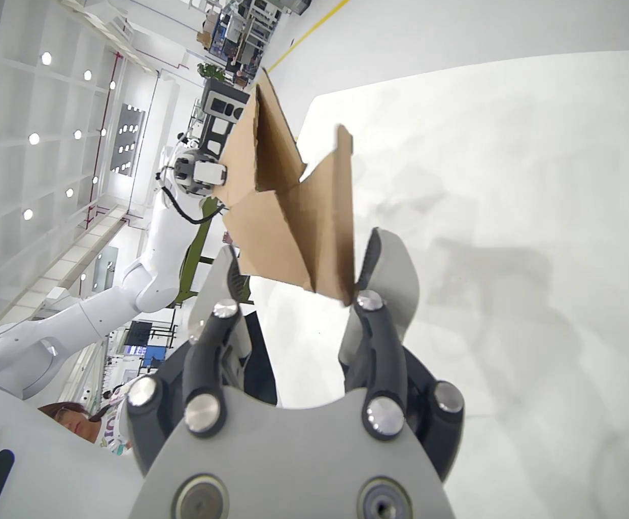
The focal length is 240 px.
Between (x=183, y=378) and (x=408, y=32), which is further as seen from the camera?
(x=408, y=32)

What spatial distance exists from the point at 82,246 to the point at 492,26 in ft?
23.714

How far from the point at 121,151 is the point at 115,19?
2723 millimetres

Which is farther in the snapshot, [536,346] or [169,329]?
[169,329]

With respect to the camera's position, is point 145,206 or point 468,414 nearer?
point 468,414

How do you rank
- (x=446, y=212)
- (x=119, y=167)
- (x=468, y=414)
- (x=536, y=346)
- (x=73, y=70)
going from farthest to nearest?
(x=119, y=167) > (x=73, y=70) > (x=446, y=212) > (x=468, y=414) > (x=536, y=346)

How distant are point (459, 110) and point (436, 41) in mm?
1256

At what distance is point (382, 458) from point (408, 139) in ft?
1.128

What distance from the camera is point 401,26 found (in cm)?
123.7

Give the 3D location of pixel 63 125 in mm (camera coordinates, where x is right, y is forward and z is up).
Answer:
(-4681, 3831, 2471)

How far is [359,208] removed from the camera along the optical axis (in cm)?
37.7

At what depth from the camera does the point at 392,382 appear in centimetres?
6.7

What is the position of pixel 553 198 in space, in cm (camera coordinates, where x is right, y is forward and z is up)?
(18.0, 17.0, 4.5)

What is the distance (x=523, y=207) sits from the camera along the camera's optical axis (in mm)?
187

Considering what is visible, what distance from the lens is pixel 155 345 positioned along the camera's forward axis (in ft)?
14.991

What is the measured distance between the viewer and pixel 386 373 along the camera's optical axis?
0.068 metres

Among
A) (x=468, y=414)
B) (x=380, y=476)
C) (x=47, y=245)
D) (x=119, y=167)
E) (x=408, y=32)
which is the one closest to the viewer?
(x=380, y=476)

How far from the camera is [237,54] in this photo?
3.380m

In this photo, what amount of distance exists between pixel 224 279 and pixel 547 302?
0.707 feet

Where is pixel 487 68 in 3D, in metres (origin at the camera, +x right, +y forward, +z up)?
(0.179, 0.223, 0.196)

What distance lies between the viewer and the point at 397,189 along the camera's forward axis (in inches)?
12.29

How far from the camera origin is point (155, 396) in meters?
0.066

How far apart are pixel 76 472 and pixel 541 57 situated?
732 millimetres
